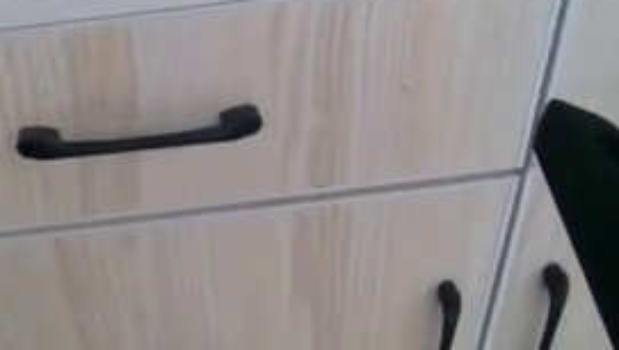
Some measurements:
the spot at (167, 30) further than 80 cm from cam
no
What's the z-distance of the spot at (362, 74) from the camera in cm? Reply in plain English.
The camera is 42.4 cm from the spot at (362, 74).
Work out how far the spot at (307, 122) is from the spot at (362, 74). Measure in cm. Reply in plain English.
Roughly 4.2 cm in a straight line.
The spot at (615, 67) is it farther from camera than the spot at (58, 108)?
yes
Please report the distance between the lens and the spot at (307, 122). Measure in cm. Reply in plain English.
Its depth is about 43.7 cm.
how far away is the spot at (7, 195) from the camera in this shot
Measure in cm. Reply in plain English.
Its depth is about 41.7 cm.
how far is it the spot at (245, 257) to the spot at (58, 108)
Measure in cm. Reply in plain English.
17.6 cm
